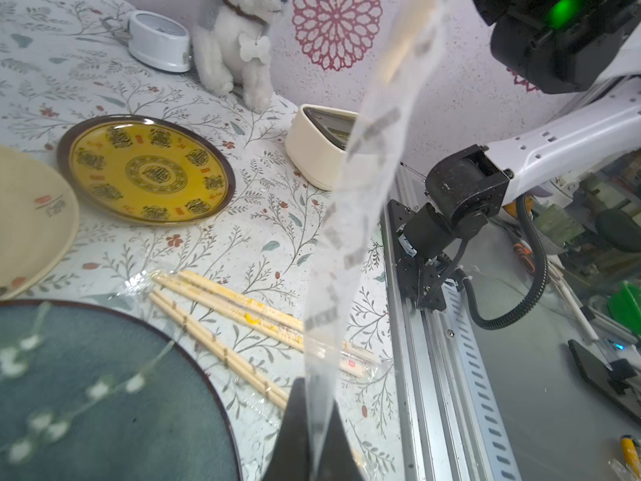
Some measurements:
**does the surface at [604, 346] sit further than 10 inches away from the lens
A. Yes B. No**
A

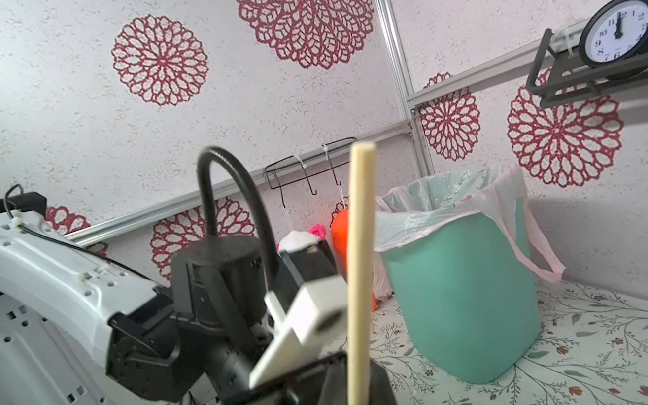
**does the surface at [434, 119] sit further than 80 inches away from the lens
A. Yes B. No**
B

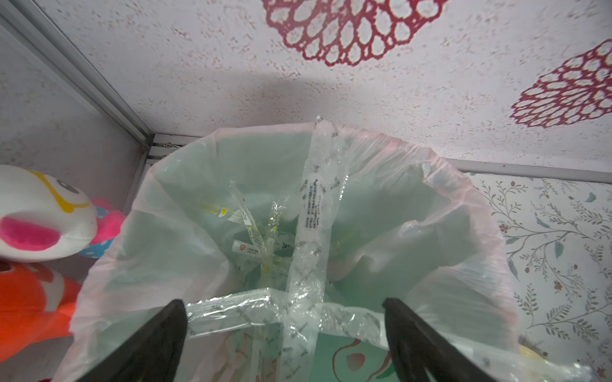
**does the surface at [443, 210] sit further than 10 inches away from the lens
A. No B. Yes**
A

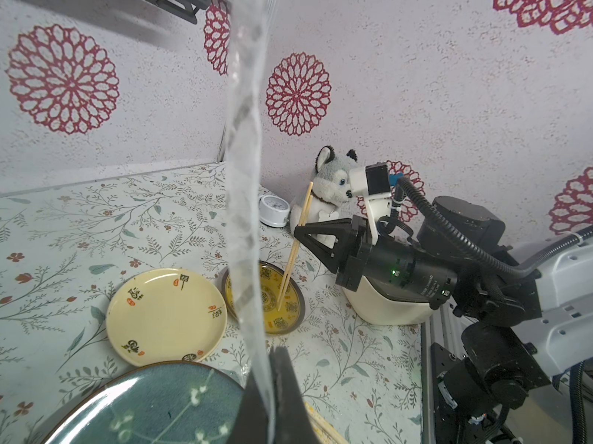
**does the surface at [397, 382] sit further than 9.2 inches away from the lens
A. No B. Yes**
B

